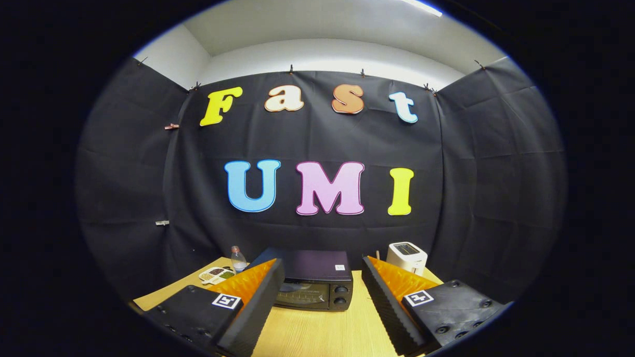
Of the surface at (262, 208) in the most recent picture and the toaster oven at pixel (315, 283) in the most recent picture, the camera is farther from the surface at (262, 208) in the most recent picture.
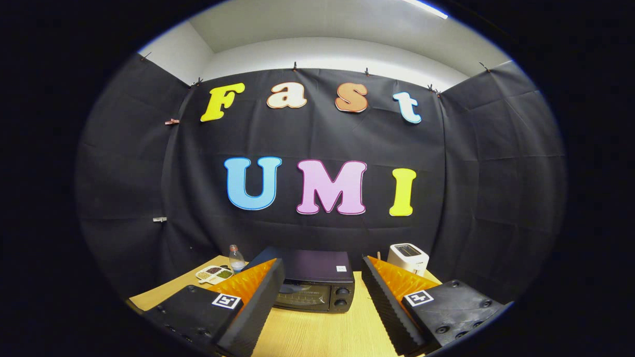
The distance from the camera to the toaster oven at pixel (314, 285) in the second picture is 0.362 m.
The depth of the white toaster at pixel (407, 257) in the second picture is 0.530 m.
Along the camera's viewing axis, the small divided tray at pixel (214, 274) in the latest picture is 0.551 m out.
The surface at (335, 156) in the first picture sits 0.904 m from the camera.
